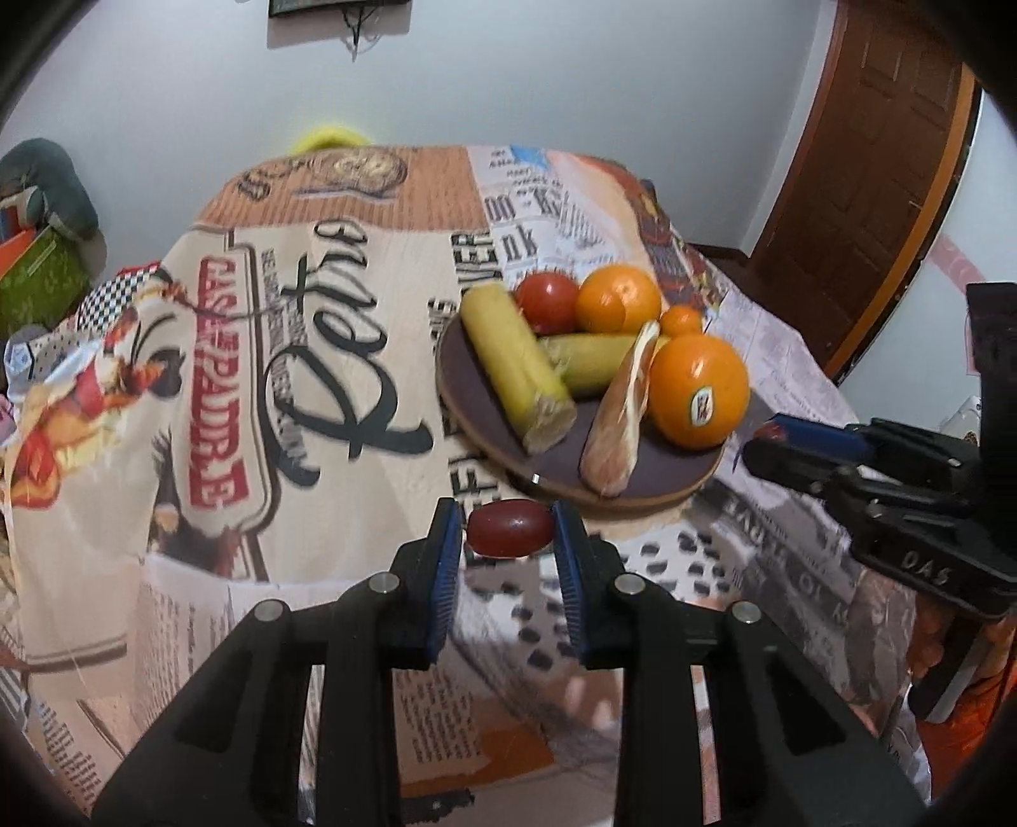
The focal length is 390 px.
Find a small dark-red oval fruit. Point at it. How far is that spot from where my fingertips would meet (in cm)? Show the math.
Where the fingertips would meet: at (509, 512), depth ≈ 13.1 cm
Small dark-red oval fruit: at (510, 527), depth ≈ 11.3 cm
Ahead = object depth − fingertip depth = 11.3 − 13.1 = -1.8 cm
Right of the fingertips ≈ 0.1 cm
Down from the fingertips ≈ 0.0 cm
Distance = √(ahead² + right² + down²) = √((-1.8)² + 0.1² + 0.0²) = 1.8 cm
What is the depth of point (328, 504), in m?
0.175
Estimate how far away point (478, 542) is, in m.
0.115
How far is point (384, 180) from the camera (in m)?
0.399
